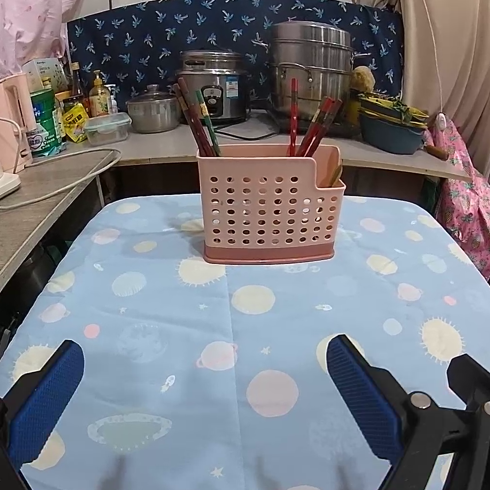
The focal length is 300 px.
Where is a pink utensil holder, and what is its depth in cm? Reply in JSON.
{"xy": [268, 209], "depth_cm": 35.4}
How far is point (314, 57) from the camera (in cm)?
69.5
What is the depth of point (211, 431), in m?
0.218
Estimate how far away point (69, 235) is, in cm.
68.9
